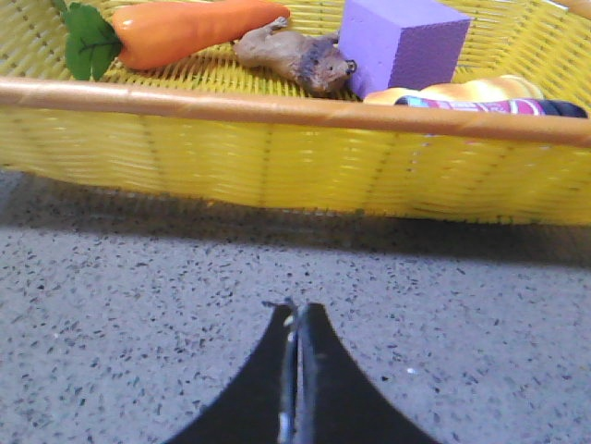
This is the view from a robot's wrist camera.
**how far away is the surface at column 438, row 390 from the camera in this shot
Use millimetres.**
About 156 mm from the camera.

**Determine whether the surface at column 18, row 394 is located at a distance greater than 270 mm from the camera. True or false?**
False

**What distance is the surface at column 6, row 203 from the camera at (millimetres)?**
Close to 205 mm.

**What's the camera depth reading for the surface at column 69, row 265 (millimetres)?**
Maybe 181 mm.

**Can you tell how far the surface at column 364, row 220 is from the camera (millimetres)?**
That's 223 mm.

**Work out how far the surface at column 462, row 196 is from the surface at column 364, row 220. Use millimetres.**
Approximately 47 mm.

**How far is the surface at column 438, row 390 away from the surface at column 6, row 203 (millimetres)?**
197 mm or so.

